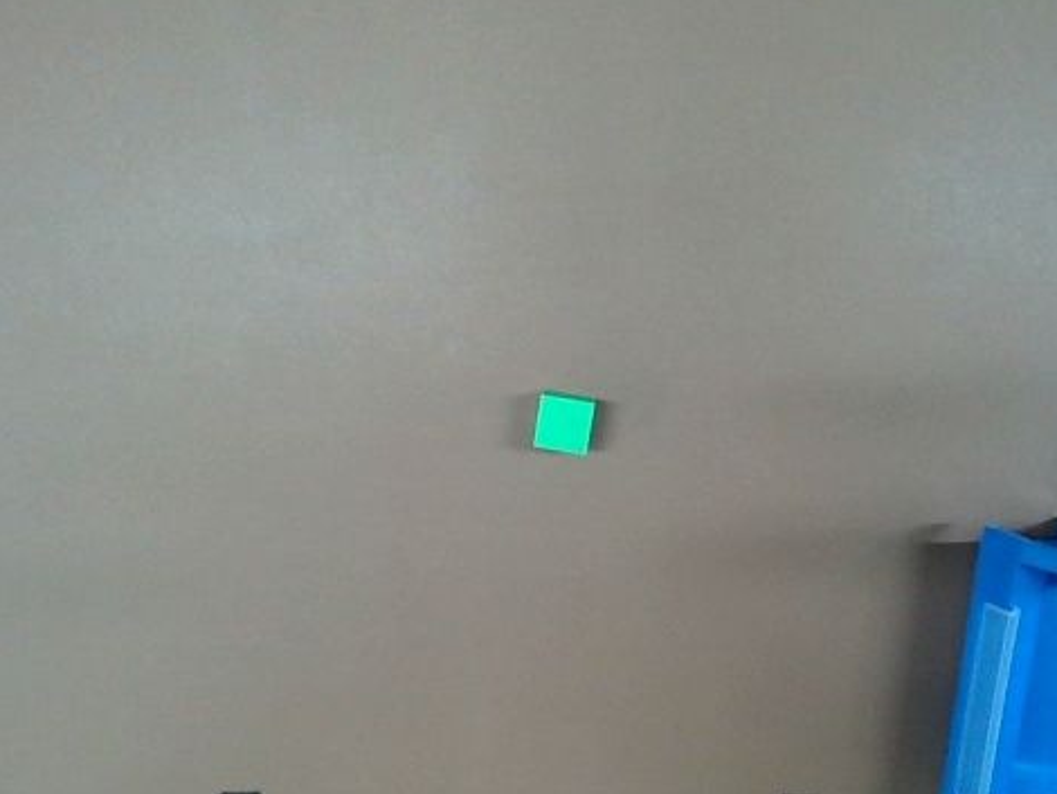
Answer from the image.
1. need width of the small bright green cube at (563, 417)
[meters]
0.035 metres
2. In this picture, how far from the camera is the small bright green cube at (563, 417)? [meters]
0.569 metres
